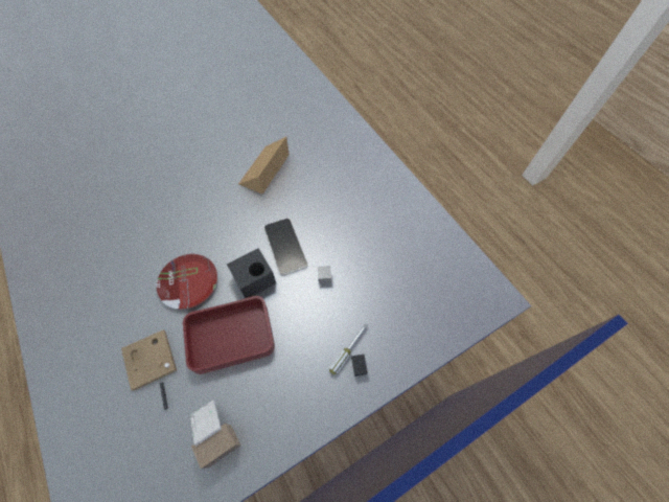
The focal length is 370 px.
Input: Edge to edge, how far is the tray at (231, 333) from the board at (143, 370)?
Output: Around 3.0 cm
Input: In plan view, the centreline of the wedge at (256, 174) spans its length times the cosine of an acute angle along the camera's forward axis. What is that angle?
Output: Around 23°
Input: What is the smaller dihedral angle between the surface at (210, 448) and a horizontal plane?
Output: Around 0°
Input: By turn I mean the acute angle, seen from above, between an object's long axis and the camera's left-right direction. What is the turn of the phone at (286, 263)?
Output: Around 69°
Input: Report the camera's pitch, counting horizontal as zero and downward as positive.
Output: Around 61°
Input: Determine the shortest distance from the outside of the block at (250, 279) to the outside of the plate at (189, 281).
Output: Around 3.2 cm
